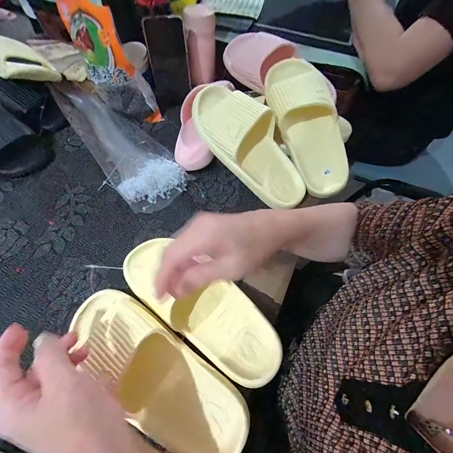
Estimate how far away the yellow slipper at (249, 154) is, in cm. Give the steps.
Edges: (198, 91), (304, 197)
Real span across the view ≈ 26.1 cm
Span in the image = √((304 − 198)² + (197 − 91)²) = 150 px
Focal length ≈ 240 px
Depth = focal length × real span / span in the image = 240 × 26.1 / 150 = 41.8 cm
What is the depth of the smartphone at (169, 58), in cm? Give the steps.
Edges: (160, 15), (176, 106)
Real span across the view ≈ 19.5 cm
Span in the image = √((176 − 160)² + (106 − 15)²) = 92 px
Depth = focal length × real span / span in the image = 240 × 19.5 / 92 = 50.9 cm
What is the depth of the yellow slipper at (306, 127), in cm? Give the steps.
Edges: (283, 60), (341, 191)
Real span across the view ≈ 25.9 cm
Span in the image = √((341 − 283)² + (191 − 60)²) = 143 px
Depth = focal length × real span / span in the image = 240 × 25.9 / 143 = 43.5 cm
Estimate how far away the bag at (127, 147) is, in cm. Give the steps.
Edges: (53, 83), (169, 204)
Real span across the view ≈ 34.3 cm
Span in the image = √((169 − 53)² + (204 − 83)²) = 168 px
Depth = focal length × real span / span in the image = 240 × 34.3 / 168 = 49.0 cm
